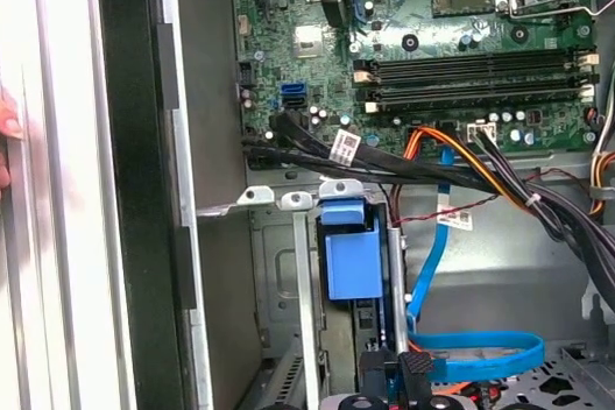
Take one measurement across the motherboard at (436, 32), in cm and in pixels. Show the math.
Real size: about 24.3 cm
Edges: (238, 32), (593, 32)
Size in the image = 593 - 238 = 355 px
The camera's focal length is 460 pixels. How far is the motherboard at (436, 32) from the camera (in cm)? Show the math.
Depth = focal length * real size / size in the image = 460 * 24.3 / 355 = 31.5 cm
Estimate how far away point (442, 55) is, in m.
0.317
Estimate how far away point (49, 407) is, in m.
0.358
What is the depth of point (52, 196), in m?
0.350
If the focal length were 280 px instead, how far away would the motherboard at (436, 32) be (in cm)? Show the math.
Depth = focal length * real size / size in the image = 280 * 24.3 / 355 = 19.2 cm
